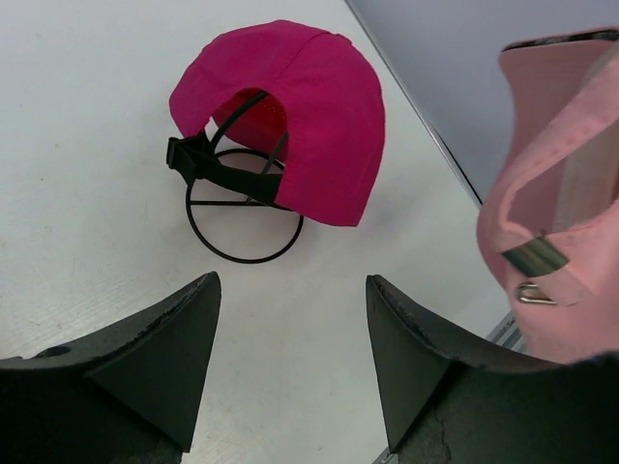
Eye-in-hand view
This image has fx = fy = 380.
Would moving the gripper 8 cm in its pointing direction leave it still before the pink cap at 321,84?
Yes
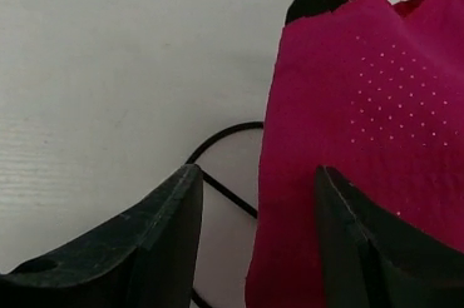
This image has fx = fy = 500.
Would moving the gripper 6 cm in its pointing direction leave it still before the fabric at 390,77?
No
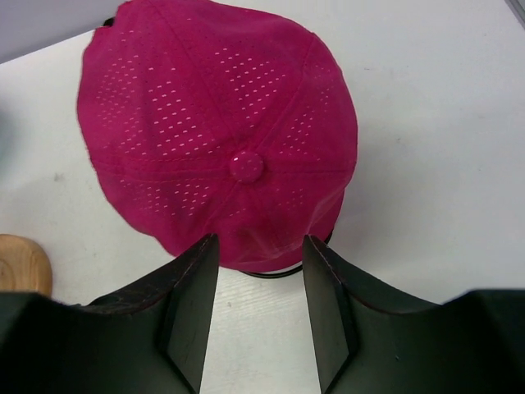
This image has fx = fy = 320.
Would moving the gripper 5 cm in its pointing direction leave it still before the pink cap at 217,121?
No
